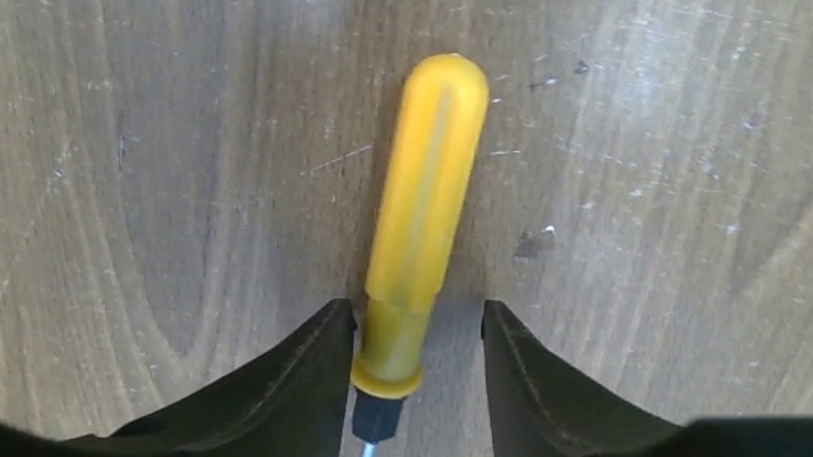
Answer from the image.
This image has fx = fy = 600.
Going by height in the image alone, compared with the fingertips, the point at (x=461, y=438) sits lower.
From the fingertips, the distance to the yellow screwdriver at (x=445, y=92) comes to 5.6 centimeters.
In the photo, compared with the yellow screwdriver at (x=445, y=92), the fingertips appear lower.
